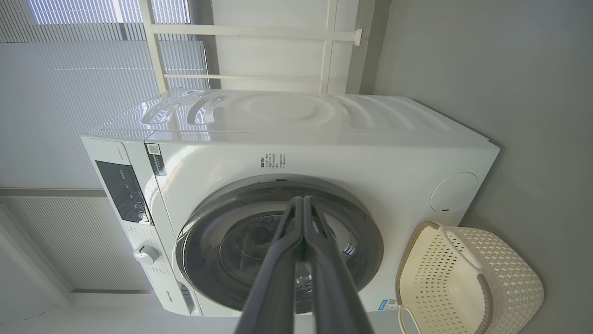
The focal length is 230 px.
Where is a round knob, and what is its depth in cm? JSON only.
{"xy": [147, 255], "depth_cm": 49.7}
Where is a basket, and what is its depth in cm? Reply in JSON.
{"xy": [470, 289], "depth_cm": 54.3}
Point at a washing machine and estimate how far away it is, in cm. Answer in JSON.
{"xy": [205, 158], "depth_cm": 39.2}
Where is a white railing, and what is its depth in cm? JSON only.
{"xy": [328, 35], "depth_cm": 102.3}
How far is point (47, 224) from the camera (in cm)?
145.6
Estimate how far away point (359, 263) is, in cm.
54.8
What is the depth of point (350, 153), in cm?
41.3
